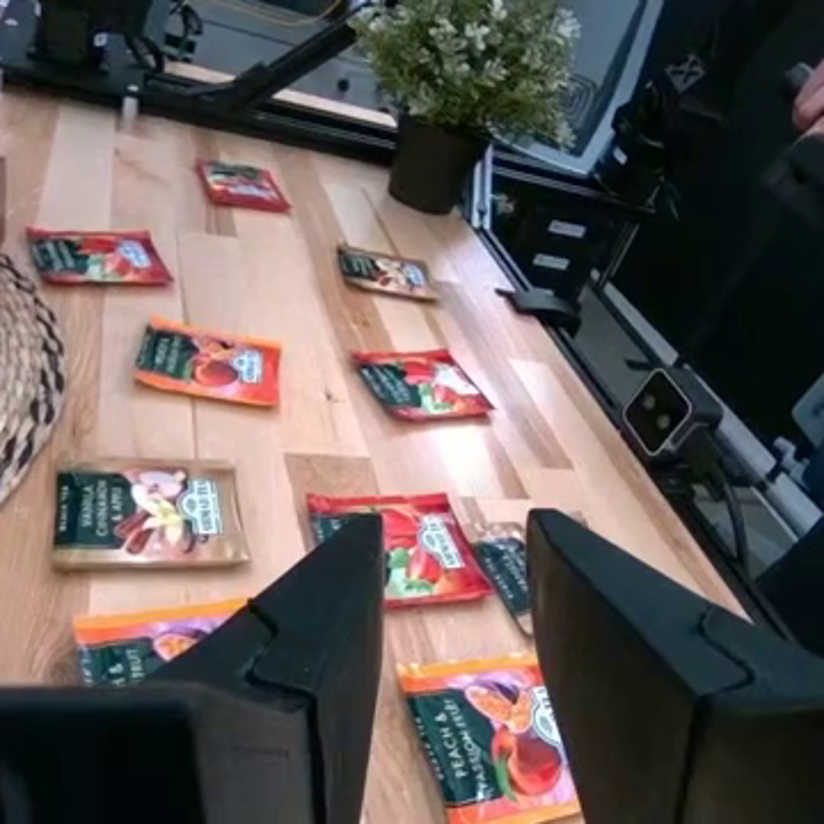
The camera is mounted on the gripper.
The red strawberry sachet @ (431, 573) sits 23.1 cm from the gripper's fingertips.
